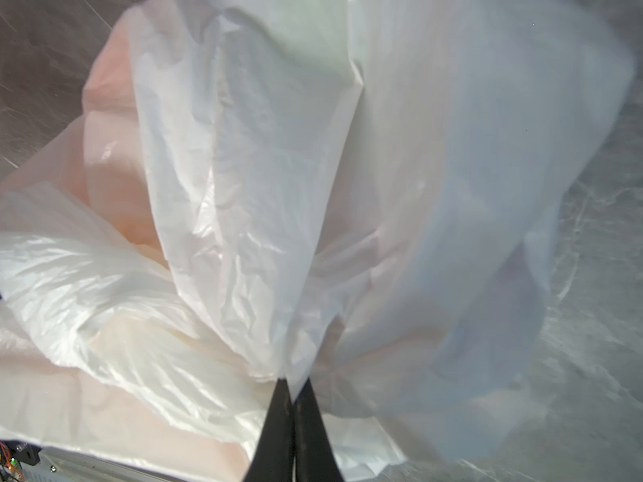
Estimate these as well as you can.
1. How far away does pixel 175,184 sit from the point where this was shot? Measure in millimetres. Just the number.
85
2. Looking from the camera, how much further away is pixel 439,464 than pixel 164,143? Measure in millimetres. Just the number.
131
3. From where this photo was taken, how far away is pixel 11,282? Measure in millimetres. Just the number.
81
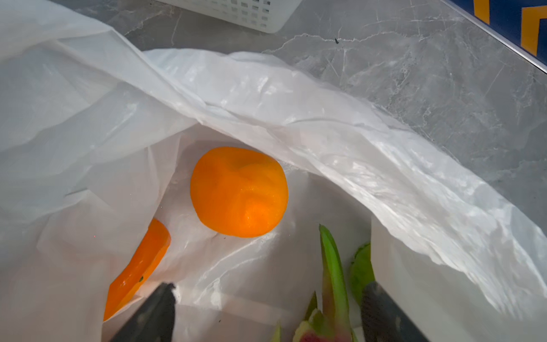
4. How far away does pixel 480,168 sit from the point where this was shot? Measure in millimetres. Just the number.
315
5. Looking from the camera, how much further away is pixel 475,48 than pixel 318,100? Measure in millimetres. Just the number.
239
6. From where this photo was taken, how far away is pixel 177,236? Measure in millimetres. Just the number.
249
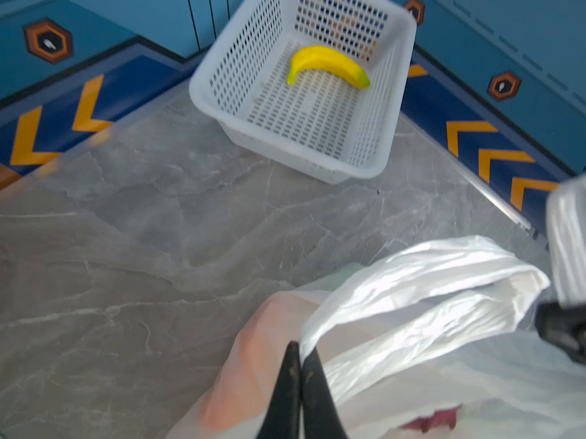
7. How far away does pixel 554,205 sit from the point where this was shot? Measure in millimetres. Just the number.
106
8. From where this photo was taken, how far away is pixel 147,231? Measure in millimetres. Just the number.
347
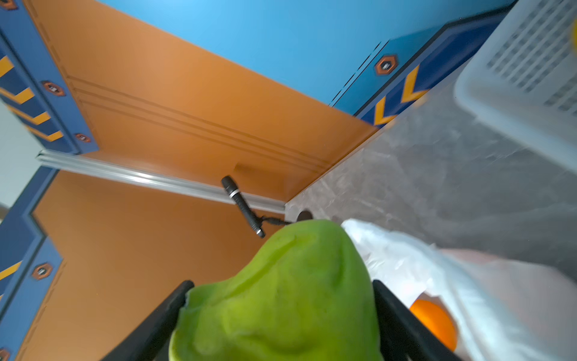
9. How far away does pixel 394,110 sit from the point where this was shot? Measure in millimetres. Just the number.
513
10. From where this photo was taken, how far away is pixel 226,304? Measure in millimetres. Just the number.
78
